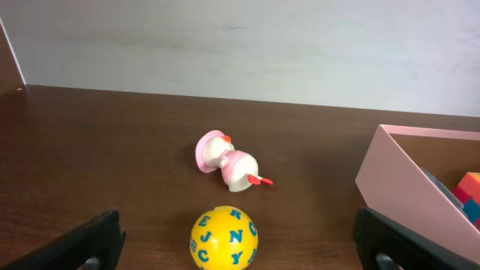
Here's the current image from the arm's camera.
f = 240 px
Query: Ignoring left-right and up-down, how far ahead of the fingers along the gripper's axis is the pink toy?
Result: Approximately 23.1 cm.
Query: What's the left-right and up-down distance between where the gripper is pointing and the yellow ball?
Result: 1.5 cm to the left; 10.9 cm down.
Query: Which side would I find the pink toy on relative to my fingers, left or right?
Result: Left.
